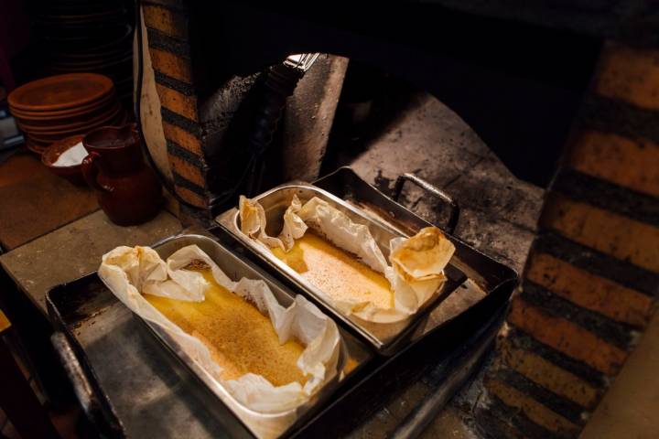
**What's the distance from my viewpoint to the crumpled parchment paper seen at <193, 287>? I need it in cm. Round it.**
Around 83 cm

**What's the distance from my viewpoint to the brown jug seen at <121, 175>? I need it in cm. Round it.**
Around 101 cm

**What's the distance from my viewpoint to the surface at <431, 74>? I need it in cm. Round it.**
Around 72 cm

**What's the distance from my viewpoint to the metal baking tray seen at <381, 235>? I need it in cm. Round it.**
Around 90 cm

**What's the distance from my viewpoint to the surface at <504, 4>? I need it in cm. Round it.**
Around 60 cm

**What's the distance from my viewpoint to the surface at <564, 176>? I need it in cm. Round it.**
Around 63 cm

